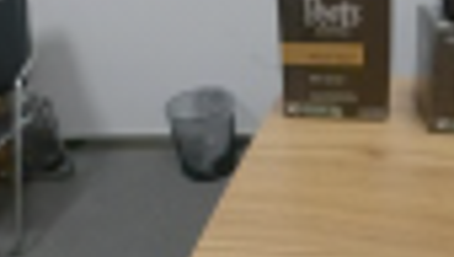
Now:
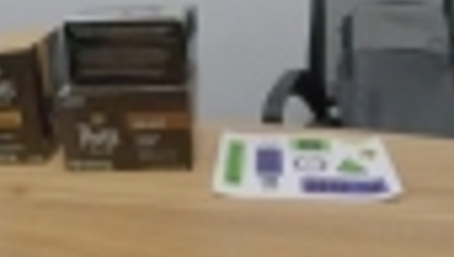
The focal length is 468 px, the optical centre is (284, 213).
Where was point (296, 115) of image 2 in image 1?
out of view
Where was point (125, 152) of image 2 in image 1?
out of view
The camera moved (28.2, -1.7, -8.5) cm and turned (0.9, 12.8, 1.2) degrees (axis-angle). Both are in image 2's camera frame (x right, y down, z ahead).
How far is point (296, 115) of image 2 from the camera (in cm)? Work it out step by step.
Match in image 1: out of view, so can't triangulate
Depth by eye ≈ 177.8 cm
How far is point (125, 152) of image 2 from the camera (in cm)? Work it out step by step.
Match in image 1: out of view, so can't triangulate
Depth by eye ≈ 48.8 cm
